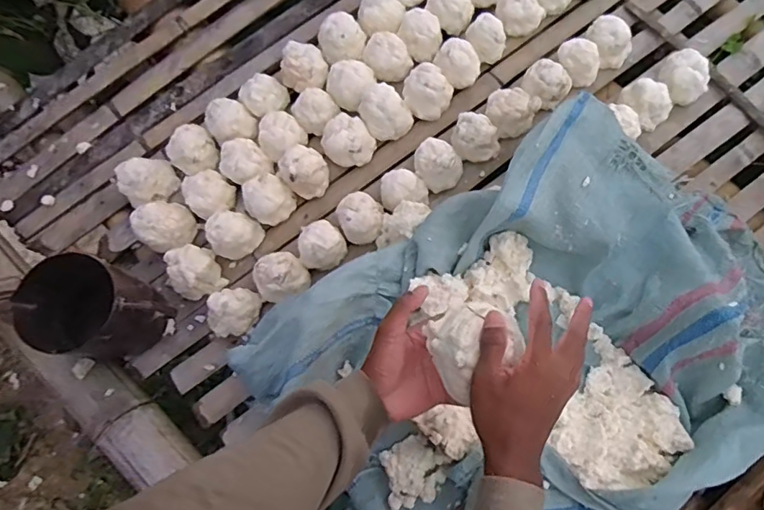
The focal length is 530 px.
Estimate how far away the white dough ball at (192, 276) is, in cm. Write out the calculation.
Edge pixels: (174, 248), (200, 299)
Actual span ≈ 8.0 cm
Span in the image = sqrt((200 - 174)^2 + (299 - 248)^2) = 57 px
Distance from the camera = focal length * actual span / span in the image = 530 * 8.0 / 57 = 74.4 cm
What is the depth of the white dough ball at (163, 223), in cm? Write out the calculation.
Edge pixels: (130, 224), (198, 225)
Actual span ≈ 9.6 cm
Span in the image = sqrt((198 - 130)^2 + (225 - 224)^2) = 68 px
Distance from the camera = focal length * actual span / span in the image = 530 * 9.6 / 68 = 74.8 cm
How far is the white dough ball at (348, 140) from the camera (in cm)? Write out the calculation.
Edge pixels: (330, 119), (363, 165)
Actual span ≈ 8.4 cm
Span in the image = sqrt((363 - 330)^2 + (165 - 119)^2) = 57 px
Distance from the camera = focal length * actual span / span in the image = 530 * 8.4 / 57 = 78.1 cm
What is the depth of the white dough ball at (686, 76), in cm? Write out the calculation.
Edge pixels: (683, 48), (683, 106)
Actual span ≈ 9.0 cm
Span in the image = 106 - 48 = 58 px
Distance from the camera = focal length * actual span / span in the image = 530 * 9.0 / 58 = 82.2 cm
